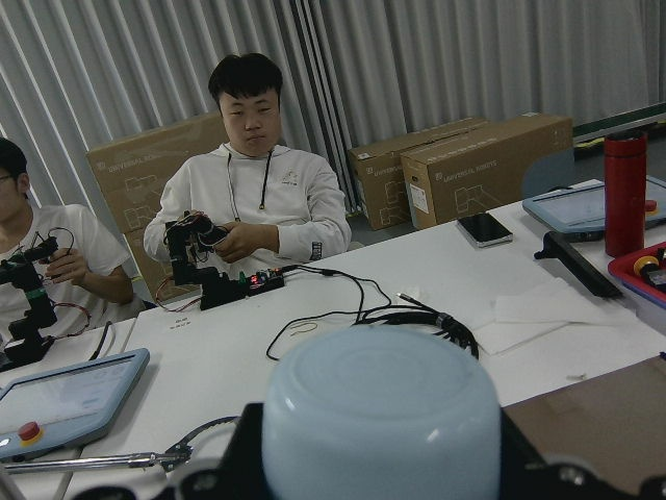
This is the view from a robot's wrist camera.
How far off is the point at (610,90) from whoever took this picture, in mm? 3516mm or so.
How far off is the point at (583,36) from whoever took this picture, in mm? 3345mm or so.
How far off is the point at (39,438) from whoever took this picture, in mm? 751mm or so.
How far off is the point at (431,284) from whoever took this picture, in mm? 955mm or so.
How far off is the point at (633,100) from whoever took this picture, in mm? 3566mm or so.
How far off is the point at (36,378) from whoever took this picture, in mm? 930mm or so.
